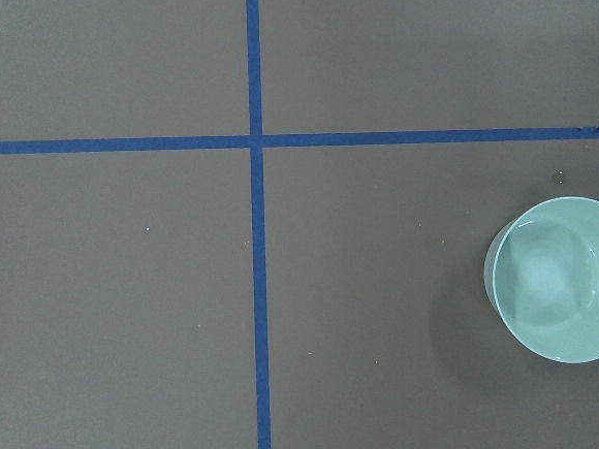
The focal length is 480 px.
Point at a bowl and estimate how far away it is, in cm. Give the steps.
Pixel: (566, 263)
Edges: (564, 197), (564, 361)
Apparent size = 361 - 197 = 164 px
Actual size ~ 12.2 cm
Distance = focal length * actual size / apparent size = 480 * 12.2 / 164 = 35.7 cm
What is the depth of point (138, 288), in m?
0.37
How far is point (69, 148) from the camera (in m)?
0.37
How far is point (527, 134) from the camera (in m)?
0.40
